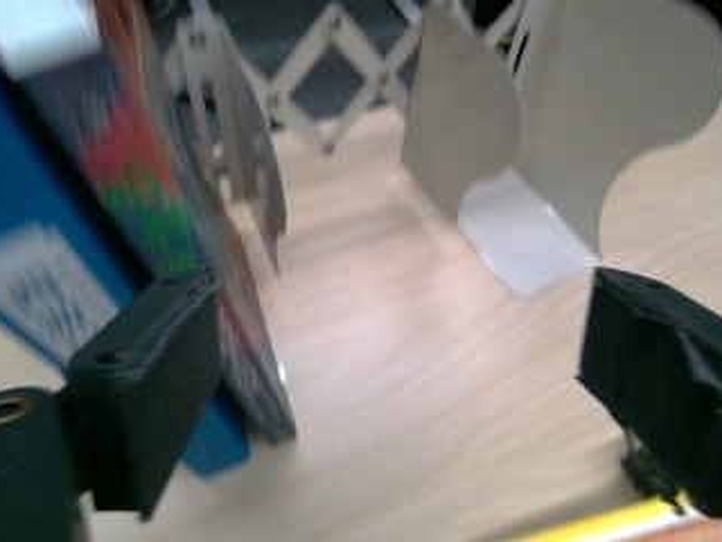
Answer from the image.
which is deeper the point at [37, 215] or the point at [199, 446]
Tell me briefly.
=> The point at [199, 446], it's more distant.
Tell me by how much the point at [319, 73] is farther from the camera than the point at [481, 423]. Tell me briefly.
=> 129.9cm, approximately.
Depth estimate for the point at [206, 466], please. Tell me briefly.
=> Somewhere near 25.5cm.
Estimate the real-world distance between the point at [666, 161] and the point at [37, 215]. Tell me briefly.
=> The distance is about 51.3cm.
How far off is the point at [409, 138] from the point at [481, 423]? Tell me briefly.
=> That's roughly 21.0cm.
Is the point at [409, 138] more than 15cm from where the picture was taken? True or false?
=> True.
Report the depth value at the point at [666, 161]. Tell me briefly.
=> The depth is 45.9cm.
